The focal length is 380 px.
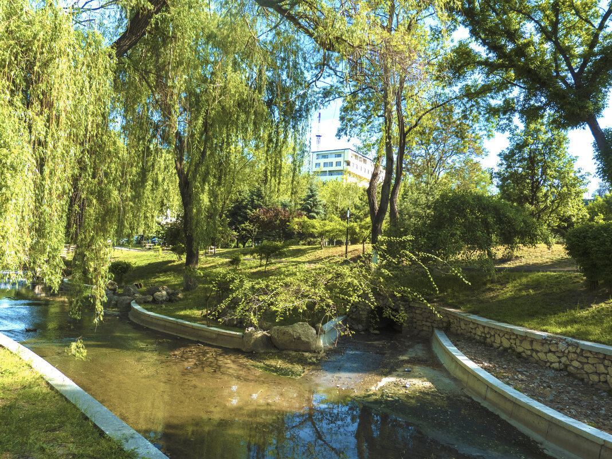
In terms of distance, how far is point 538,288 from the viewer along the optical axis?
1072 centimetres

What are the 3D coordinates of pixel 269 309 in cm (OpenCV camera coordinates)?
(-120, 263, 1266)

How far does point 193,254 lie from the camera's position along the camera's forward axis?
55.9 ft

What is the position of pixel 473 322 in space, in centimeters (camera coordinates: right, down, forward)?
(438, 243, 1004)

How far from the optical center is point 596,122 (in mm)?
11820

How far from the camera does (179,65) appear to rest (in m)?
6.36

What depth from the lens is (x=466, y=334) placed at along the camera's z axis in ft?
34.1

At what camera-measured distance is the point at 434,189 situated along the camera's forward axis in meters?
24.0

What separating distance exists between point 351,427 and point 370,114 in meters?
14.0

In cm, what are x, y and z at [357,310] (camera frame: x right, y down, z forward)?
(176, 275, 1305)

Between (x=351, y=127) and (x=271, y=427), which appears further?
(x=351, y=127)

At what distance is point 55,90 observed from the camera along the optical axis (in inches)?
170

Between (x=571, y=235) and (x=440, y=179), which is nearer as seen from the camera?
(x=571, y=235)

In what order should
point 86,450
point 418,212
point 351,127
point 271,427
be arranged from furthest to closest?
point 351,127, point 418,212, point 271,427, point 86,450

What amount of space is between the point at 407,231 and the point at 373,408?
6.56 m

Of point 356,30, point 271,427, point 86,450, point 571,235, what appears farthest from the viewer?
point 571,235

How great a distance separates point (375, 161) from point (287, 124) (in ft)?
32.9

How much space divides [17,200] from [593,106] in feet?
46.8

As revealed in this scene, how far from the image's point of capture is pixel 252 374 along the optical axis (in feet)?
26.5

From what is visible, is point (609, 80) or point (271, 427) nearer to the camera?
point (271, 427)

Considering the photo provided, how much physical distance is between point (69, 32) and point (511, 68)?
45.1ft

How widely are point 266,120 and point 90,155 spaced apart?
4295 mm

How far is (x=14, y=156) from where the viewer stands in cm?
379
